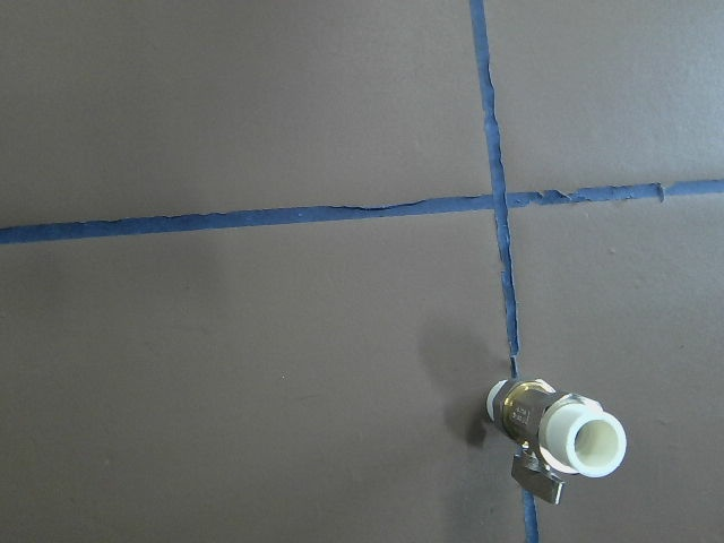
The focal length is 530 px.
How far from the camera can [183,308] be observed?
319mm

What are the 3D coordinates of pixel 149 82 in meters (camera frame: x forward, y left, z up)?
(0.321, 0.130, 0.118)

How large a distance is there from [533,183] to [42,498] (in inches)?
14.27

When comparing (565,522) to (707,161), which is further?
(707,161)

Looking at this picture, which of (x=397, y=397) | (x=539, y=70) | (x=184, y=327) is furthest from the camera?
(x=539, y=70)

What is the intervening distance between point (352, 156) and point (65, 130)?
0.566ft

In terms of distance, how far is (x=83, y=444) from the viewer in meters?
0.31

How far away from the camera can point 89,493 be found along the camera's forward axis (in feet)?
1.00

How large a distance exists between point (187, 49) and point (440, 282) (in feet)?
0.71

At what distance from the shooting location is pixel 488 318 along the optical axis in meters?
0.35

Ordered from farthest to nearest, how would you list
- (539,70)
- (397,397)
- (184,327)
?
1. (539,70)
2. (397,397)
3. (184,327)

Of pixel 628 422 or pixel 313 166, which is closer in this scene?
pixel 313 166

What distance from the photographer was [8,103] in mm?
306

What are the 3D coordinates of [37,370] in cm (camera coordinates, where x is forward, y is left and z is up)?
(30.3, 18.7, -5.5)

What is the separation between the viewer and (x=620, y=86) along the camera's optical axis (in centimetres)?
37.8

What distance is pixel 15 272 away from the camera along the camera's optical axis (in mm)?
303

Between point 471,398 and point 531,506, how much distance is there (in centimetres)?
8.4

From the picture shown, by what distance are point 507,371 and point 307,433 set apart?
0.455 ft

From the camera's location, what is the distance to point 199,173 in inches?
12.75

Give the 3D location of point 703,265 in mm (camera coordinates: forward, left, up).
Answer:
(384, -249, 7)

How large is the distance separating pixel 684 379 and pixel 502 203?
0.610ft

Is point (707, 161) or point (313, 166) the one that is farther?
point (707, 161)

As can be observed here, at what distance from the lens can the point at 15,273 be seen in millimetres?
303
